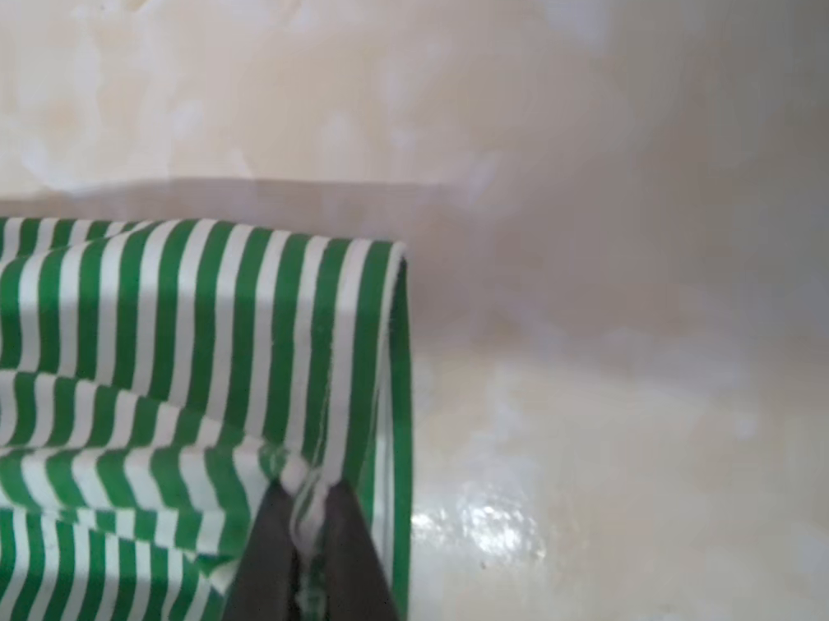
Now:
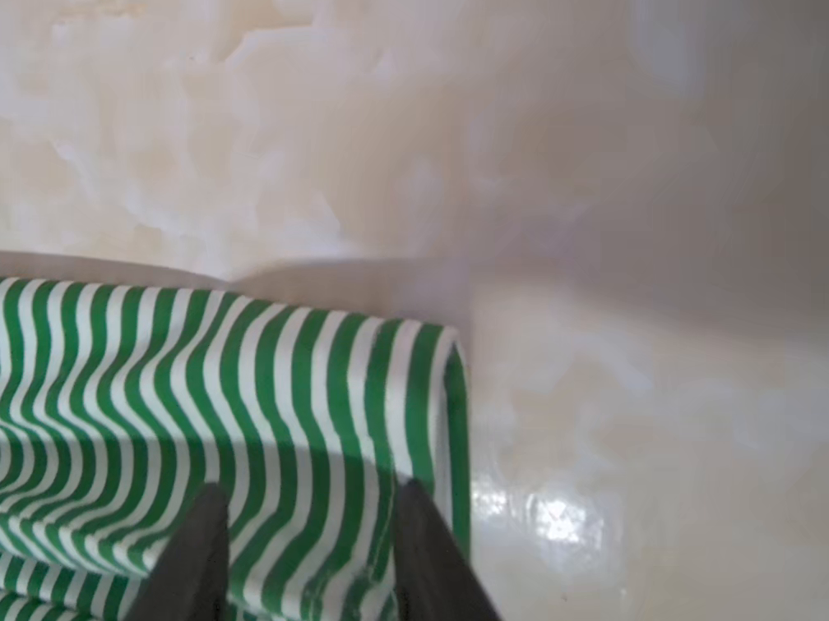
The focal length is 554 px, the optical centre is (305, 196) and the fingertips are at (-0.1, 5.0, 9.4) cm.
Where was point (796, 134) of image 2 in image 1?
[693, 87]
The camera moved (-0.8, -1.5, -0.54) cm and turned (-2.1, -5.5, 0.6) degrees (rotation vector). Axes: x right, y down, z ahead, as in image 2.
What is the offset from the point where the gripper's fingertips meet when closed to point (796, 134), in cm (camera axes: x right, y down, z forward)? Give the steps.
Same point in image 1: (693, 87)
Lens distortion: small
Corrected for the turn = (693, 87) rotated by (2.1, 5.5, -0.6) degrees = (781, 52)
Disparity in y = 52 − 134 = -82 px
Pixels from centre = 52 − 196 = -144 px
Depth = (focal length × move down − pixels from centre × move ahead) ÷ disparity = (554 × (-1.5) − (-144) × (-0.54)) ÷ (-82) = (-831 − 77.76) ÷ (-82) = -908.76 ÷ (-82) = 11.1 cm
Right of the camera = (x − centre x) × depth ÷ focal length = (796 − 305) × 11.1 ÷ 554 = 9.8 cm
Down from the camera = (y − centre y) × depth ÷ focal length = (134 − 196) × 11.1 ÷ 554 = -1.2 cm
From the fingertips = (right, down, depth) − fingertips = (9.8, -1.2, 11.1) − (-0.1, 5.0, 9.4) = (9.9, -6.2, 1.7) cm
Would closing now pinch that exact spot? no
